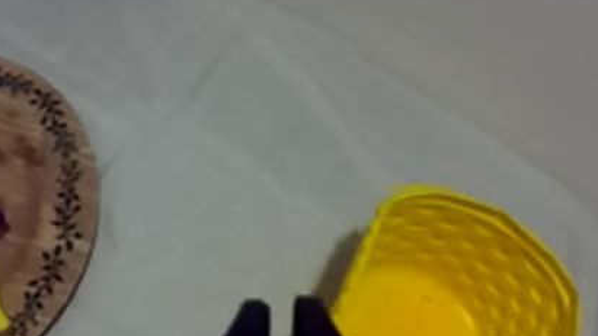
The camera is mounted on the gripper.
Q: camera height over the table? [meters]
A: 0.396 meters
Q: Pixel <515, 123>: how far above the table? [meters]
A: 0.022 meters
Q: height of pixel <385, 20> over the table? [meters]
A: 0.045 meters
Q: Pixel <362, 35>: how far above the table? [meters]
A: 0.017 meters
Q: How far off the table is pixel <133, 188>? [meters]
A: 0.000 meters
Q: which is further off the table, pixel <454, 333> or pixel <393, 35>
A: pixel <393, 35>
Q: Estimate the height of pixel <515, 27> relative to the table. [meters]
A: 0.112 meters
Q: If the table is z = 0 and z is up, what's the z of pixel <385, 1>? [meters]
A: 0.064 meters
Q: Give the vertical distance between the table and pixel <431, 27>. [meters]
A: 0.063 meters
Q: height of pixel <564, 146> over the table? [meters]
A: 0.034 meters
